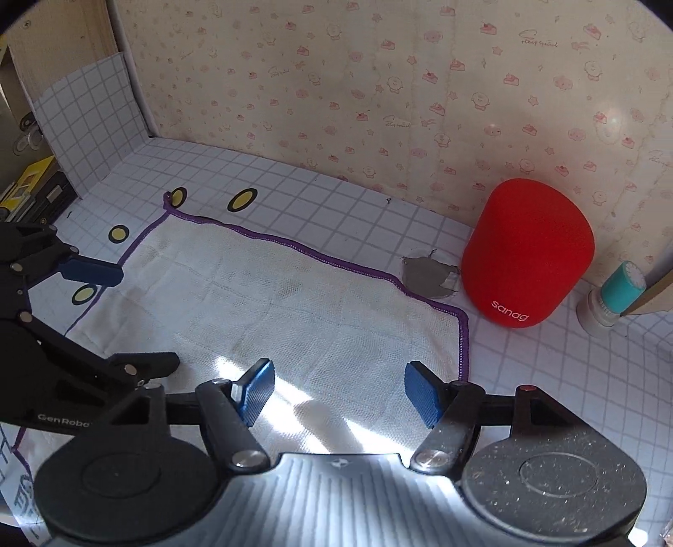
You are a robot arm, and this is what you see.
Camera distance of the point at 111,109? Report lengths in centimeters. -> 26.7cm
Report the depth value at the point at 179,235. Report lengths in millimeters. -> 242mm
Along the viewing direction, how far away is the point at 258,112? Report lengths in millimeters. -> 257mm
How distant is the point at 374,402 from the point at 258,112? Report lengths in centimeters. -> 26.8cm
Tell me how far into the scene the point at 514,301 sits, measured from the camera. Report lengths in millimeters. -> 167mm
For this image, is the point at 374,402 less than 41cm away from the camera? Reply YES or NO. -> YES
